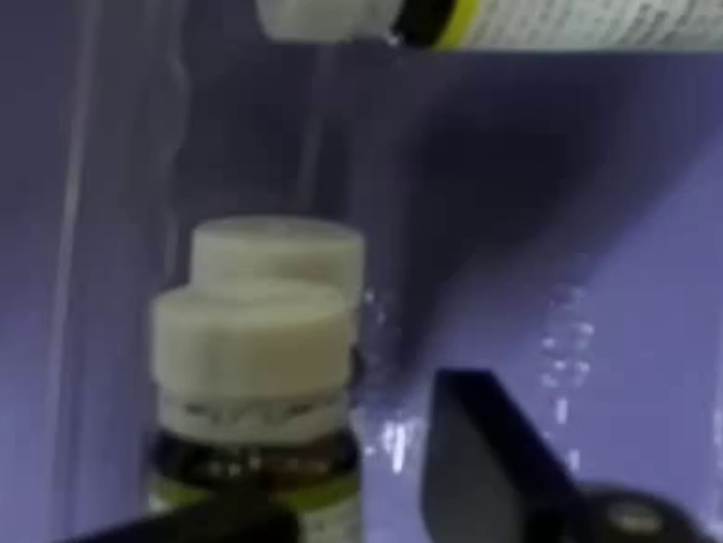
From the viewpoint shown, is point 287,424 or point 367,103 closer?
point 287,424

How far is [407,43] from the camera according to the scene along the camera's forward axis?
17.2 cm

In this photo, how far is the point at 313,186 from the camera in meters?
0.190

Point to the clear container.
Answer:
(118, 95)

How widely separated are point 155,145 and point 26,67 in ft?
0.066

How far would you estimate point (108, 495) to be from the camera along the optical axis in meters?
0.190

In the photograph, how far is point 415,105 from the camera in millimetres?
192

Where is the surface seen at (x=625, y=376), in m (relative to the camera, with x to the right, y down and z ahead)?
(0.038, 0.016, 0.211)

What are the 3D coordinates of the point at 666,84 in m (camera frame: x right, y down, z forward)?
(0.041, -0.026, 0.203)

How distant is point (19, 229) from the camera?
0.178m

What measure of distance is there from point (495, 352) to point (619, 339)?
0.74 inches

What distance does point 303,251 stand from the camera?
0.538 ft

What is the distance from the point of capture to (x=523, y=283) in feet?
0.666

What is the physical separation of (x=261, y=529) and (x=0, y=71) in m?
0.073

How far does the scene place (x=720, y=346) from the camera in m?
0.214

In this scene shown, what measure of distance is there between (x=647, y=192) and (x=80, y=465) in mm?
89
